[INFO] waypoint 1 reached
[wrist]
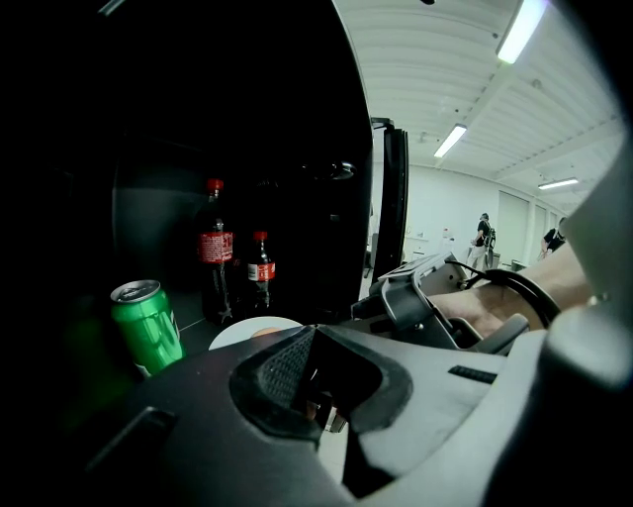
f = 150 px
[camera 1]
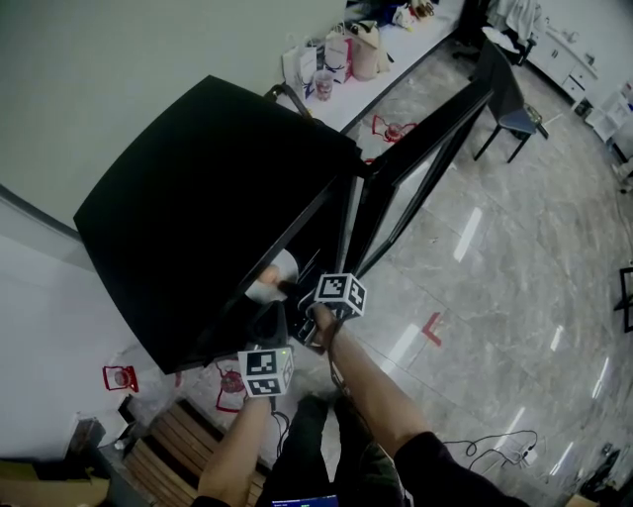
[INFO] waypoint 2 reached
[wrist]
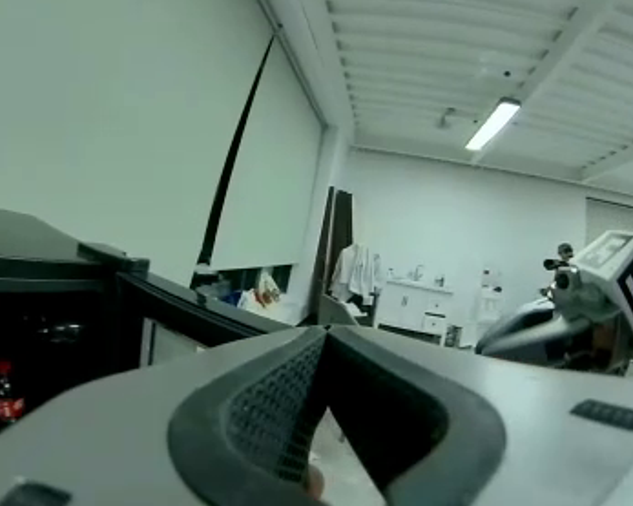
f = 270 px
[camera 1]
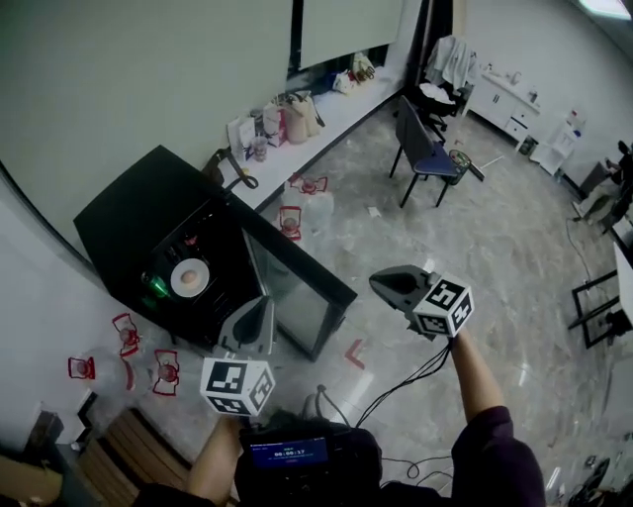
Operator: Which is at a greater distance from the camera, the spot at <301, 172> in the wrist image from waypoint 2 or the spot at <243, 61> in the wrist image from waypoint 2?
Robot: Probably the spot at <301, 172> in the wrist image from waypoint 2.
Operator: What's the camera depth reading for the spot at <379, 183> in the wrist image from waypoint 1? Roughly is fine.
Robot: 3.6 meters or so.
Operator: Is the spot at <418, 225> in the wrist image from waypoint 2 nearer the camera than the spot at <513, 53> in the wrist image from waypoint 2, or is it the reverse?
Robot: I'd say the spot at <513, 53> in the wrist image from waypoint 2.
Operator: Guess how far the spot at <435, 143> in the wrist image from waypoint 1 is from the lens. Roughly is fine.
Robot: Depth: 2.3 meters.
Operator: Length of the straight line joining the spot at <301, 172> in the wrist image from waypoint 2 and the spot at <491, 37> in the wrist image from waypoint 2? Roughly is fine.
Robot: 2.2 meters or so.
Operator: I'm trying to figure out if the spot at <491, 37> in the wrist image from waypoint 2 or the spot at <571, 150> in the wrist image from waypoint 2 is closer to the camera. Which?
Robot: The spot at <491, 37> in the wrist image from waypoint 2, by the look of it.
